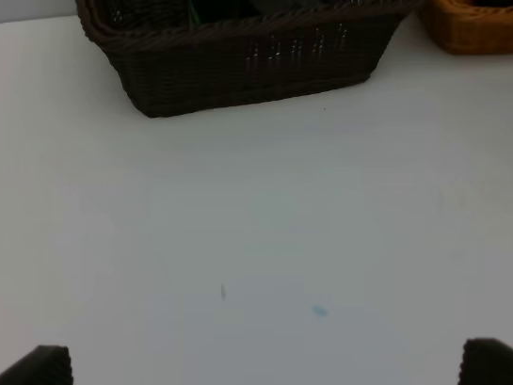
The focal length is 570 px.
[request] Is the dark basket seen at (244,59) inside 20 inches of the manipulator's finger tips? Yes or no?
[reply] yes
